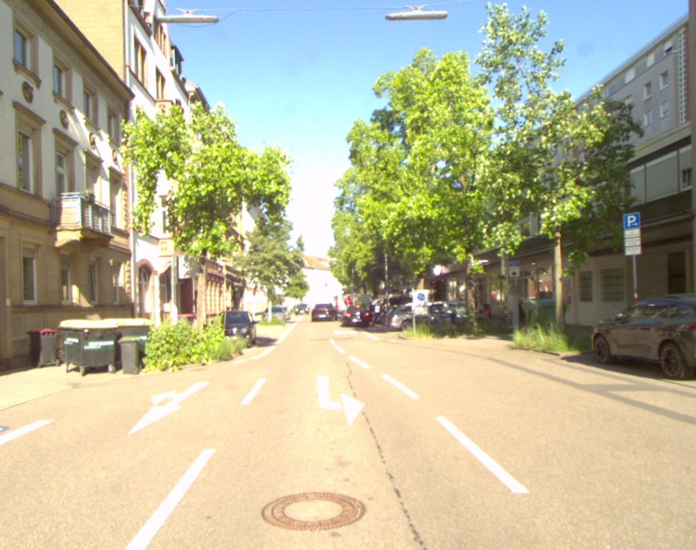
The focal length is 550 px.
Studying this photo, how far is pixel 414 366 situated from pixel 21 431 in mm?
9302

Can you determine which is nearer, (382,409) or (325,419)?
(325,419)

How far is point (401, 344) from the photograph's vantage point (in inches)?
866

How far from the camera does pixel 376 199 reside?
133 ft

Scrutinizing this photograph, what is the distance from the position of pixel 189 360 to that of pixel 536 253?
1946 centimetres

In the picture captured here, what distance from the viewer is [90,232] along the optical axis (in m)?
16.8

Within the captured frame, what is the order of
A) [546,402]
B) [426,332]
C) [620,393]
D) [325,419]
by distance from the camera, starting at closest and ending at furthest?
[325,419], [546,402], [620,393], [426,332]

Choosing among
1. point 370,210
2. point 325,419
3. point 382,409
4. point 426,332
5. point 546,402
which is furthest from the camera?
point 370,210

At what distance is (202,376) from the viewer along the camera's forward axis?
13502mm

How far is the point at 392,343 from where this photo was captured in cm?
2258

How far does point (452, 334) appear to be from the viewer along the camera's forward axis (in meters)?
24.0

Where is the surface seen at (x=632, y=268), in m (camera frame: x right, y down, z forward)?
(12.67, -0.17, 25.82)

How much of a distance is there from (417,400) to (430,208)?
552 inches

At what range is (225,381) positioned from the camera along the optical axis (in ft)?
40.7

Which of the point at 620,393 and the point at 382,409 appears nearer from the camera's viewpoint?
the point at 382,409

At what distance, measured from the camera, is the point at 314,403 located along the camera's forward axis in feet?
30.0

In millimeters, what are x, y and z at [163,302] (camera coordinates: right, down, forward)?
(-9855, 1461, 28180)

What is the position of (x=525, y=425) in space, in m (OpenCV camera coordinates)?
(2.35, 2.03, 7.46)

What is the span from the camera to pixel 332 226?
64.6 m

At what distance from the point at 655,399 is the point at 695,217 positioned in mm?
9374

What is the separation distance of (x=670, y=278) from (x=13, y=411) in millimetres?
26366

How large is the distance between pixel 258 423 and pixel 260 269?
1264 inches

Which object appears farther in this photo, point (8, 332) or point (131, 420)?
point (8, 332)
